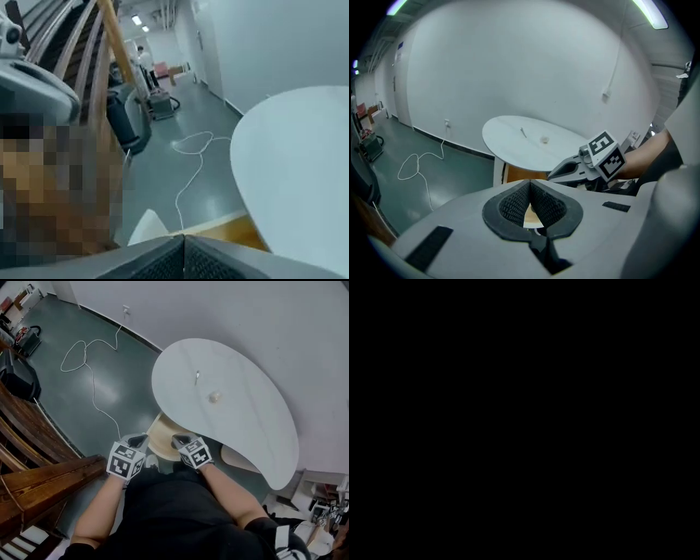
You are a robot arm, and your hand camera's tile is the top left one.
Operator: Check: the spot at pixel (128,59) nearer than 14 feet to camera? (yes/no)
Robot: yes
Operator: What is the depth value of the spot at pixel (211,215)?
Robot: 3.2 feet
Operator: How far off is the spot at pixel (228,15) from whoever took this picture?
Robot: 4.8 feet
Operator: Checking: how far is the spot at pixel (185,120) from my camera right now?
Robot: 7.6 feet
